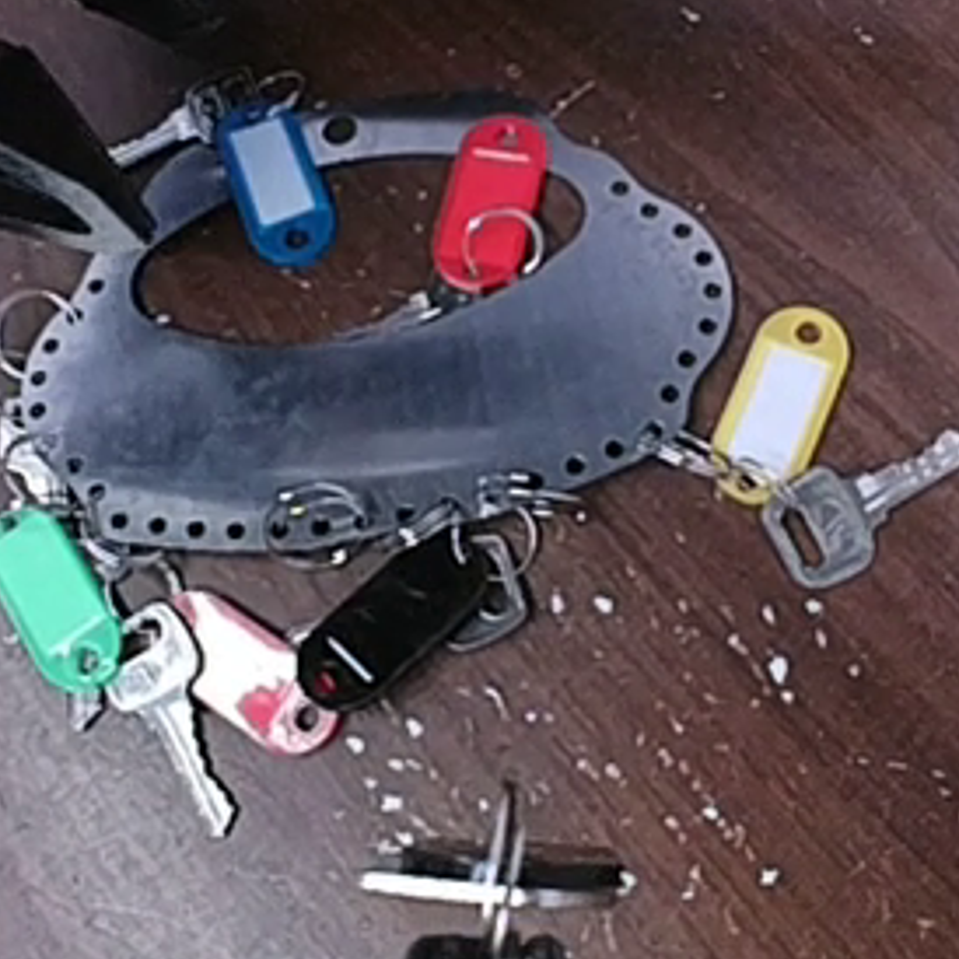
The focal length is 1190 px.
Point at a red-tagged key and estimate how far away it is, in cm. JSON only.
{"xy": [491, 236], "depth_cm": 28.4}
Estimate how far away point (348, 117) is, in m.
0.307
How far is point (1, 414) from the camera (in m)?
0.285
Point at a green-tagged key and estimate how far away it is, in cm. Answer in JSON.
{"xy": [54, 600], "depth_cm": 25.7}
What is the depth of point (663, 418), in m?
0.261
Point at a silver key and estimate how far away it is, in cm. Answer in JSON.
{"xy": [824, 516], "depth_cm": 25.0}
